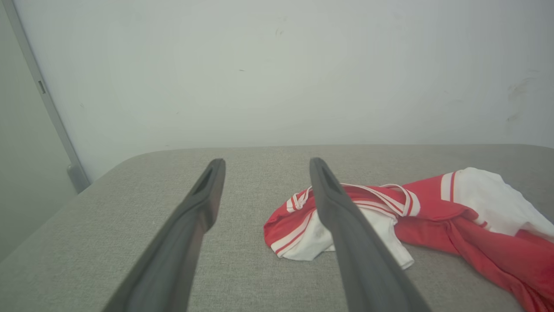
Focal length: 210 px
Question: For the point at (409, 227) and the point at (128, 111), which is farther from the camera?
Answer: The point at (128, 111)

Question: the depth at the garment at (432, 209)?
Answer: ~24.5 cm

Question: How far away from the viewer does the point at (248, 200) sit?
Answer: ~32.0 cm

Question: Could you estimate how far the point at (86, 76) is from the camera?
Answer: ~58.8 cm

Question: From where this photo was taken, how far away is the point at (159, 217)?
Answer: ~29.8 cm

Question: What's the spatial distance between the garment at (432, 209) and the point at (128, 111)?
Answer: ~77.0 cm

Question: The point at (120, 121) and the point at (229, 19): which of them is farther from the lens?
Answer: The point at (120, 121)

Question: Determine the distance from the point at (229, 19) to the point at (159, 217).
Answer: ~49.6 cm

